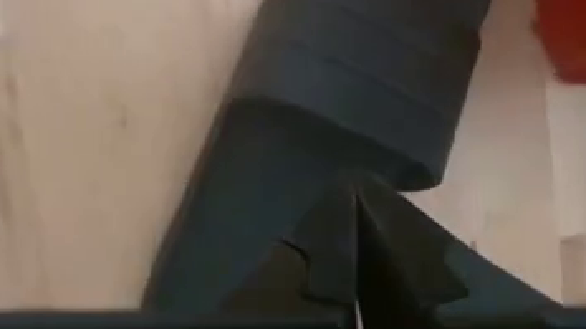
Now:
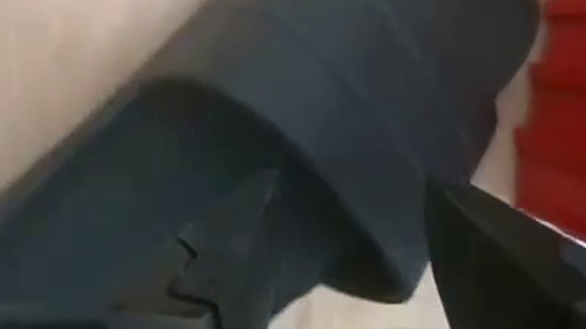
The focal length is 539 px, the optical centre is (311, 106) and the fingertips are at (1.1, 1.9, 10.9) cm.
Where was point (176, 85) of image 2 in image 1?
[241, 102]
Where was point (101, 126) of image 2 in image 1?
[214, 142]
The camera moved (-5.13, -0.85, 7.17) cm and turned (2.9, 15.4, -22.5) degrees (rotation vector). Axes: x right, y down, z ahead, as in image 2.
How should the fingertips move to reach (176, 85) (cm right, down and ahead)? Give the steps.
In image 1: (241, 102)
Lens distortion: small
Corrected for the turn = (241, 102) rotated by (-2.9, -15.4, 22.5) degrees = (91, 71)
Shift in x = 91 - 176 = -85 px
Pixels from centre = 91 - 311 = -220 px
Depth = (focal length * move right - pixels from centre * move ahead) / shift = (539 * (-5.13) - (-220) * 7.17) / (-85) = (-2765.07 - (-1577.4)) / (-85) = -1187.67 / (-85) = 14.0 cm
Right of the camera = (x - centre x) * depth / focal length = (176 - 311) * 14.0 / 539 = -3.5 cm
Down from the camera = (y - centre y) * depth / focal length = (85 - 106) * 14.0 / 539 = -0.5 cm
From the fingertips = (right, down, depth) - fingertips = (-3.5, -0.5, 14.0) - (1.1, 1.9, 10.9) = (-4.6, -2.4, 3.1) cm
Is that point where the fingertips would close? no
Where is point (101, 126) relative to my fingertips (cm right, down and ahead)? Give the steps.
In image 1: (214, 142)
Lens distortion: small
Corrected for the turn = (214, 142) rotated by (-2.9, -15.4, 22.5) degrees = (43, 100)
Shift in x = 43 - 101 = -58 px
Pixels from centre = 43 - 311 = -268 px
Depth = (focal length * move right - pixels from centre * move ahead) / shift = (539 * (-5.13) - (-268) * 7.17) / (-58) = (-2765.07 - (-1921.56)) / (-58) = -843.51 / (-58) = 14.5 cm
Right of the camera = (x - centre x) * depth / focal length = (101 - 311) * 14.5 / 539 = -5.6 cm
Down from the camera = (y - centre y) * depth / focal length = (126 - 106) * 14.5 / 539 = 0.5 cm
From the fingertips = (right, down, depth) - fingertips = (-5.6, 0.5, 14.5) - (1.1, 1.9, 10.9) = (-6.7, -1.4, 3.6) cm
Is that point where the fingertips would close? no
